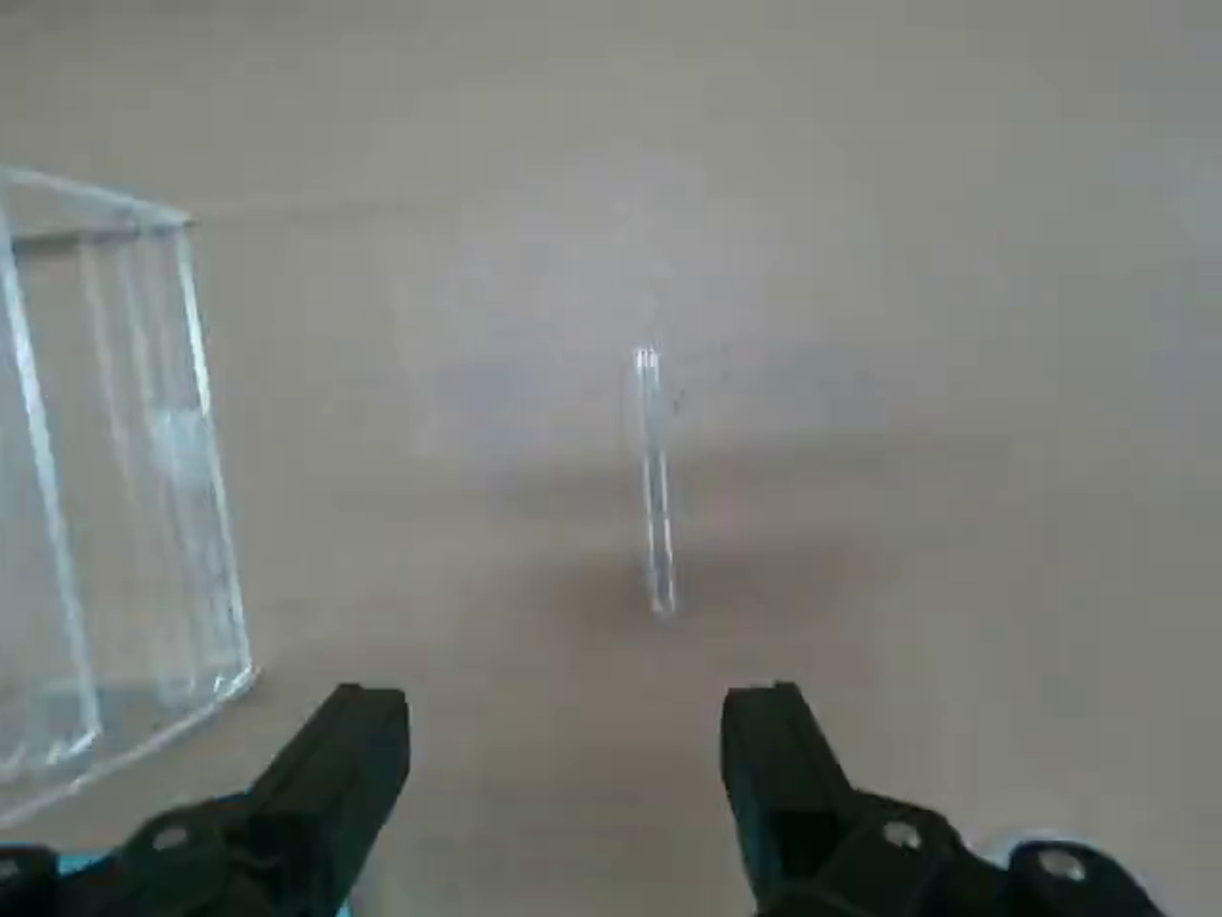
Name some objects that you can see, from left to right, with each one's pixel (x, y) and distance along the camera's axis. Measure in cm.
- clear acrylic box: [123, 629]; 51.2 cm
- clear glass tube: [652, 402]; 48.8 cm

